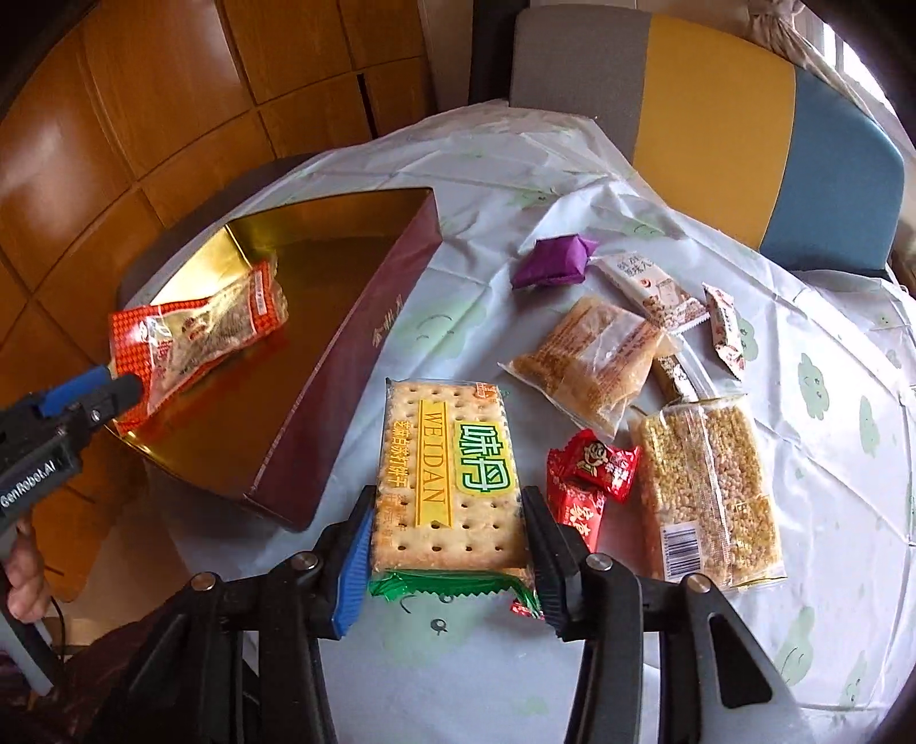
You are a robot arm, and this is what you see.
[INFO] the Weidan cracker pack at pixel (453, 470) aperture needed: 4.4 cm
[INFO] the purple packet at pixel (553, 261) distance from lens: 23.2 cm
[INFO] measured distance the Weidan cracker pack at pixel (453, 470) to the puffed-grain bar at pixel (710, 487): 12.8 cm
